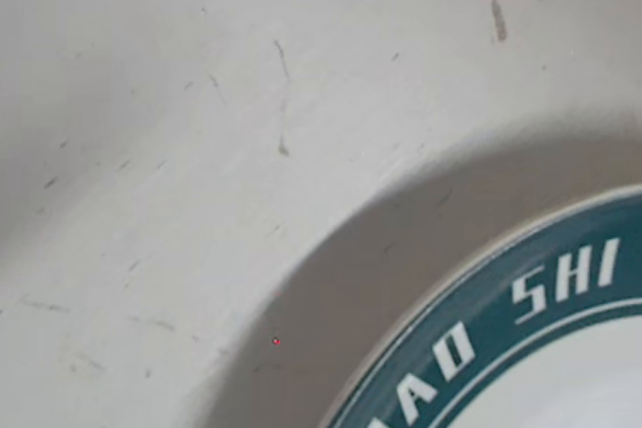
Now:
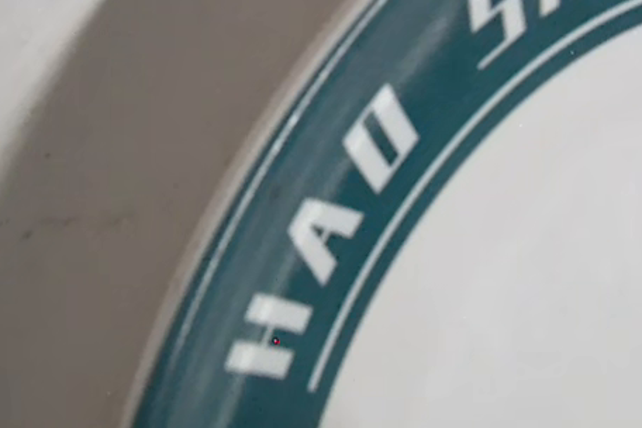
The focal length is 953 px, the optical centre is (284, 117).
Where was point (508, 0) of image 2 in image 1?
[536, 289]
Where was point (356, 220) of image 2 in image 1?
[433, 393]
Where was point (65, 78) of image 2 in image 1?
[290, 288]
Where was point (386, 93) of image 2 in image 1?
[459, 326]
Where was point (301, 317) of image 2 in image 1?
out of view
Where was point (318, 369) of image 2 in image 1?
out of view
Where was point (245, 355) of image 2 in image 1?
out of view
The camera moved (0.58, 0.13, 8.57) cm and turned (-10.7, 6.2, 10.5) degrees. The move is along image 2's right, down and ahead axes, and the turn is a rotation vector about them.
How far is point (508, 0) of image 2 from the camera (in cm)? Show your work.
In image 1: (536, 289)
Lens distortion: small, but non-square pixels can throw off triangulation
Depth by eye ≈ 10.0 cm
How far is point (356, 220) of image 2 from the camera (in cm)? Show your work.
In image 1: (433, 393)
Lens distortion: small, but non-square pixels can throw off triangulation
Depth by eye ≈ 9.9 cm
